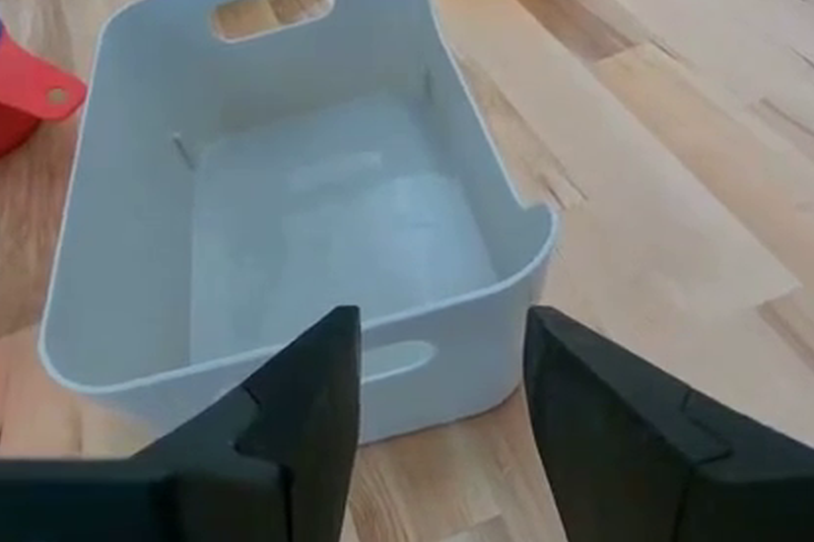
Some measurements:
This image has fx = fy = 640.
Tell me the along-axis distance from the gripper's tips to the pale rounded basket seen at (278,205). Use meters. Digits only.

0.185

Need to know: does aligning with the pale rounded basket seen at (278,205) require a leftward move of the jaws? (Y/N)

Y

